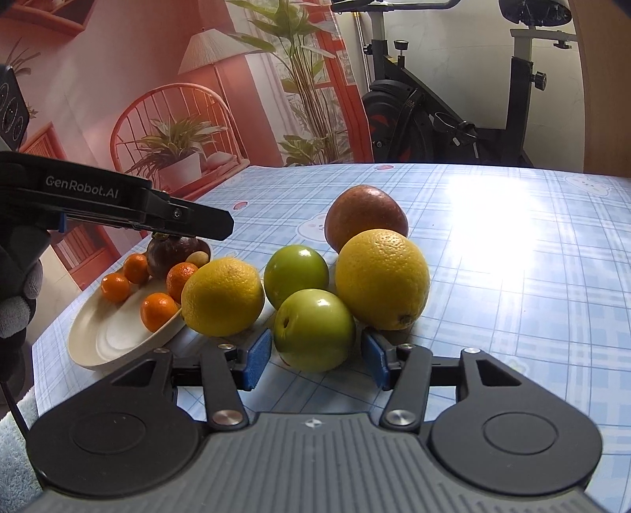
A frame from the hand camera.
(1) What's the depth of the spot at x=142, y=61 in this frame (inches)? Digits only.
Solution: 25.7
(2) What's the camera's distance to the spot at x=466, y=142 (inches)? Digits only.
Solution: 27.0
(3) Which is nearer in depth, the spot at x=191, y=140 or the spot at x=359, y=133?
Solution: spot at x=191, y=140
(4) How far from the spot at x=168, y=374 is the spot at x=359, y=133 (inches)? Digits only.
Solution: 47.0
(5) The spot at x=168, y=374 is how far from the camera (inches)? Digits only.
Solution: 2.8
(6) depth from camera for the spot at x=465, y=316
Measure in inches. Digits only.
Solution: 6.6
